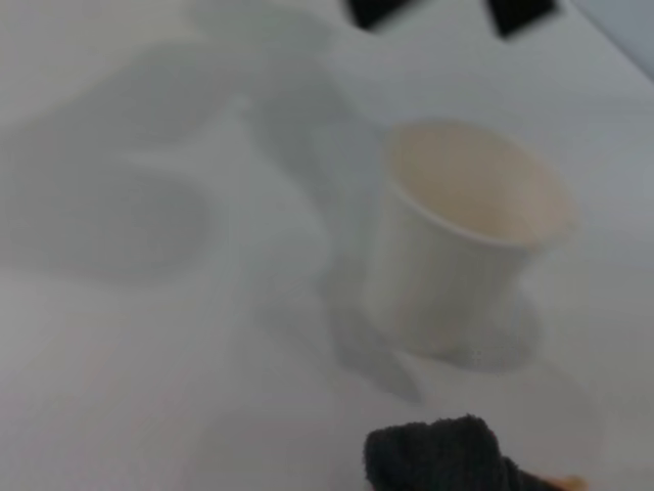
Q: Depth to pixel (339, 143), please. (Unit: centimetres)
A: 35.7
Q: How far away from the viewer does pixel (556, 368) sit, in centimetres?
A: 27.8
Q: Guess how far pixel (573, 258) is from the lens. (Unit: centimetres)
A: 33.1
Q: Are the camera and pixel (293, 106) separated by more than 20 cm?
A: Yes
